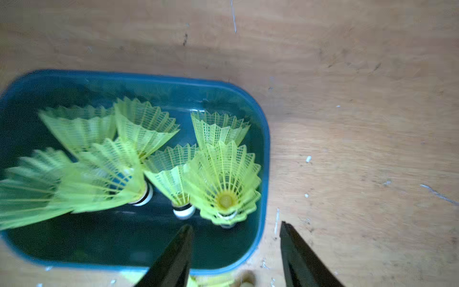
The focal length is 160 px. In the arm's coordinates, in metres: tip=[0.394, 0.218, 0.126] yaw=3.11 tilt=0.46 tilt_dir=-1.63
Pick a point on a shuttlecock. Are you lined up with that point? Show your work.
Shuttlecock: pixel (223, 180)
Where the gripper would land: (231, 205)
Offset right in the picture ≈ -0.007 m
Offset up in the picture ≈ 0.018 m
Picture right, in the arm's axes = (cos(yaw), sin(yaw)) = (cos(3.11), sin(3.11)) = (-1.000, 0.032)
Picture up, in the arm's axes = (-sin(yaw), cos(yaw)) = (-0.032, -1.000)
Move = offset right * picture right + offset up * picture up = -0.007 * (-1.000, 0.032) + 0.018 * (-0.032, -1.000) = (0.006, -0.018) m
Target = tip + move = (0.394, 0.218) + (0.006, -0.018) = (0.400, 0.200) m
Length of the move = sqrt(0.006^2 + (-0.018)^2) = 0.019 m
Lined up (within 0.02 m)? 0.019 < 0.02, so yes
